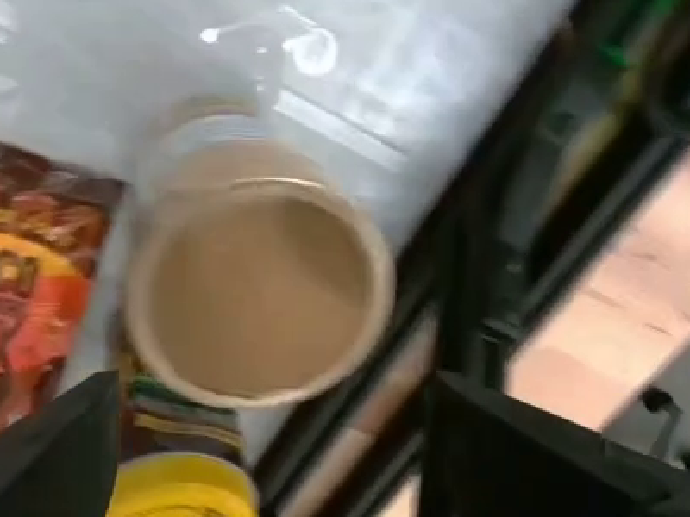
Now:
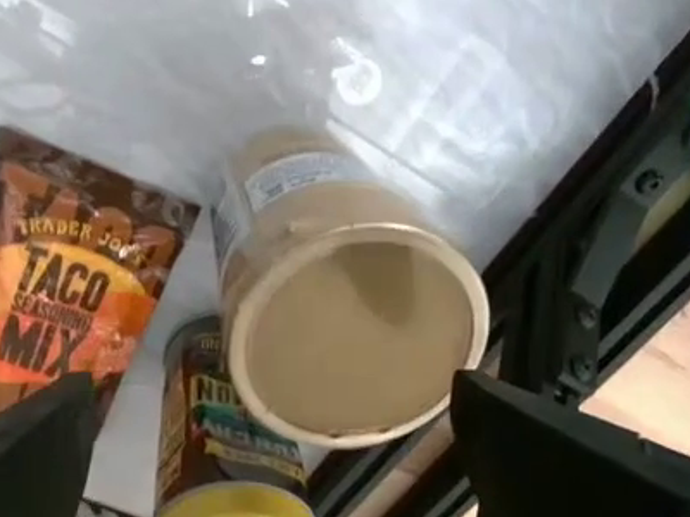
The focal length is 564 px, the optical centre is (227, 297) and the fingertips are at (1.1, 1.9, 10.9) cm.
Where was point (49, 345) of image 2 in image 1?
out of view
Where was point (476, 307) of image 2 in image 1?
[379, 258]
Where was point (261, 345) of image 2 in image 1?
[166, 311]
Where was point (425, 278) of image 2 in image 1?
[326, 233]
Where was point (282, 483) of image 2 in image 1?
[216, 451]
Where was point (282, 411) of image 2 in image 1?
[196, 376]
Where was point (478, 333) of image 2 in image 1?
[383, 284]
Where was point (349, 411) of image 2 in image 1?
[263, 371]
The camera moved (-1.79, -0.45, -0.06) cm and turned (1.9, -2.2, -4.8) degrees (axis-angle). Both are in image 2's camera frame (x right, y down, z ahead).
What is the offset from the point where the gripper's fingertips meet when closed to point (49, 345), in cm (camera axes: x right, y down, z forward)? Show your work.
Match in image 1: out of view, so can't triangulate
Estimated depth ≈ 24.4 cm
Right of the camera = (x - centre x) · depth / focal length = (49 - 227) · 24.4 / 564 = -7.7 cm
Down from the camera = (y - centre y) · depth / focal length = (345 - 297) · 24.4 / 564 = 2.1 cm
From the fingertips = (right, down, depth) - fingertips = (-7.7, 2.1, 24.4) - (1.1, 1.9, 10.9) = (-8.8, 0.2, 13.5) cm
Between the fingers? no
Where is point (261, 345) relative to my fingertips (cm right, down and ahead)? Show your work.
Match in image 1: (166, 311)
Lens distortion: small
Without the rotation = (166, 311) rotated by (-1.9, 2.2, 4.8) degrees = (186, 325)
Disparity in x = 186 - 261 = -75 px
Pixels from centre = 186 - 227 = -41 px
Depth = (focal length · move right - pixels from centre · move ahead) / disparity = (564 · (-1.79) - (-41) · (-0.06)) / (-75) = (-1009.56 - 2.46) / (-75) = -1012.02 / (-75) = 13.5 cm
Right of the camera = (x - centre x) · depth / focal length = (261 - 227) · 13.5 / 564 = 0.8 cm
Down from the camera = (y - centre y) · depth / focal length = (345 - 297) · 13.5 / 564 = 1.1 cm
From the fingertips = (right, down, depth) - fingertips = (0.8, 1.1, 13.5) - (1.1, 1.9, 10.9) = (-0.3, -0.8, 2.6) cm
Between the fingers? no
